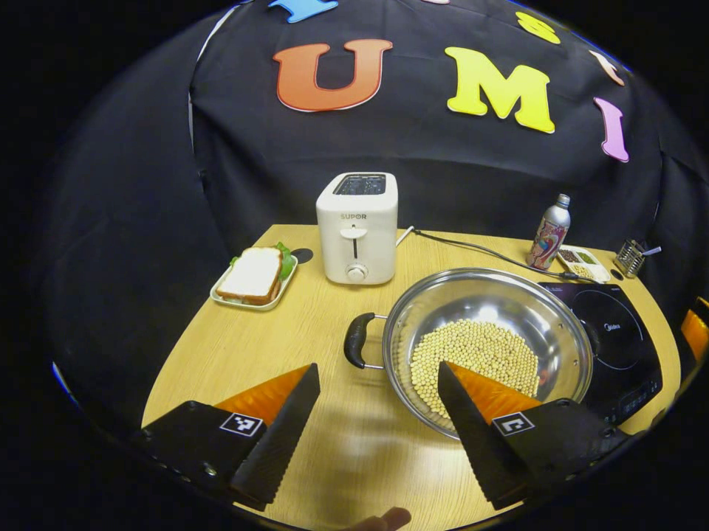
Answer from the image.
the steel pot located at x=481, y=302 depth from viewpoint: 30.3 centimeters
distance between the bottle located at x=549, y=232 and the divided dish located at x=582, y=257: 19.4 centimeters
the divided dish located at x=582, y=257 distance from lens: 38.2 centimeters
